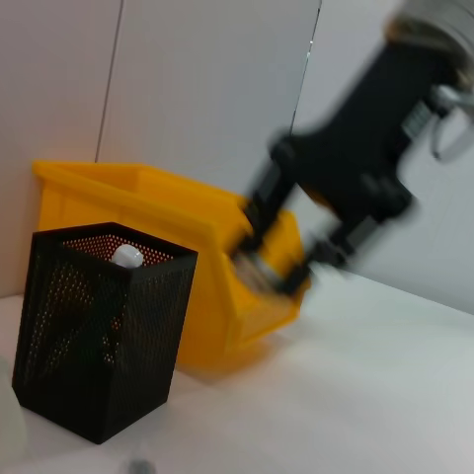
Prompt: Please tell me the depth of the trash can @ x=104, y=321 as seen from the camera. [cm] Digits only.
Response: 34.4

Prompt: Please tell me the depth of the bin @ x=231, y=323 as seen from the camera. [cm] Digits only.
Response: 44.7

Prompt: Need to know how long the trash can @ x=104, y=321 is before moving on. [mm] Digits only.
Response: 138

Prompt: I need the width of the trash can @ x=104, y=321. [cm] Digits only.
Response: 9.7

